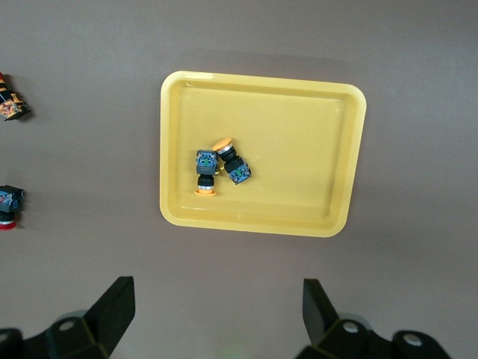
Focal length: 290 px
Operator: Does the end effector have to travel left to line up with the yellow tray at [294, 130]? Return a boolean.
Robot: False
Operator: I'm the arm. In my wrist camera, how far is the yellow tray above or below where I'm pointing in millimetres?
Robot: up: 107
Operator: From the tips of the fingers, how far forward along the approach axis is the yellow tray in millimetres? Leave out the unit.
Robot: 354
